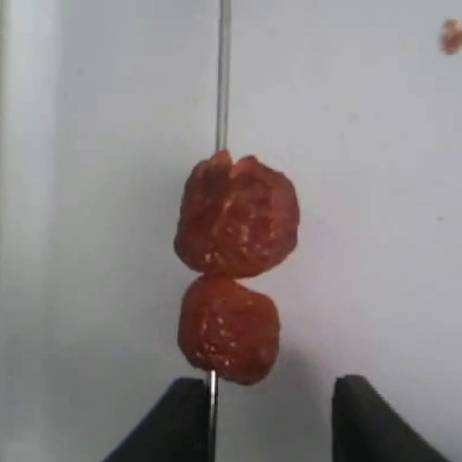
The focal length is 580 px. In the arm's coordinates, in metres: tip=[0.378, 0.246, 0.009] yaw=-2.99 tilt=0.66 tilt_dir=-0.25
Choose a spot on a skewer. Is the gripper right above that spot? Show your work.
Skewer: pixel (223, 131)
Spot straight below the gripper: (330, 386)
Error right in the picture ≈ -0.038 m
Error up in the picture ≈ 0.063 m
Picture right, in the arm's axes = (cos(yaw), sin(yaw)) = (cos(-2.99), sin(-2.99)) = (-0.989, -0.151)
Picture up, in the arm's axes = (-sin(yaw), cos(yaw)) = (0.151, -0.989)
Move = error right × picture right + error up × picture up = -0.038 × (-0.989, -0.151) + 0.063 × (0.151, -0.989) = (0.047, -0.057) m
Target = tip + move = (0.378, 0.246) + (0.047, -0.057) = (0.425, 0.189) m
Distance to move = √(0.047² + (-0.057)²) = 0.074 m
Lined up (within 0.02 m)? 0.074 ≥ 0.02, so no
